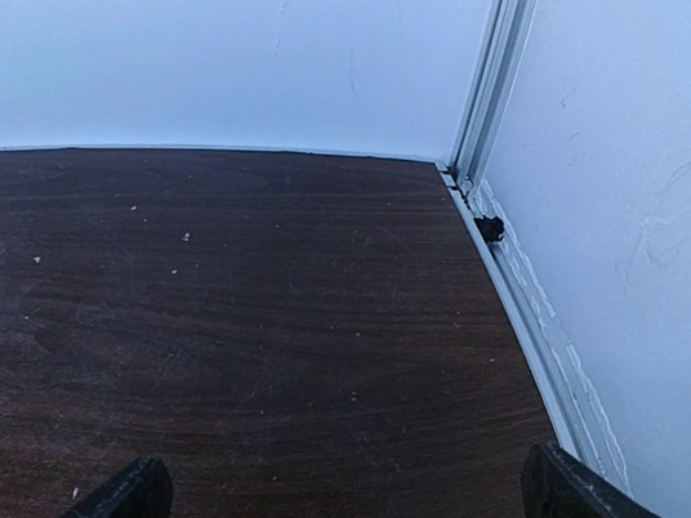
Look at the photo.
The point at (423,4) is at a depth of 35 cm.
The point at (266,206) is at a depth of 34 cm.
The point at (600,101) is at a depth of 27 cm.
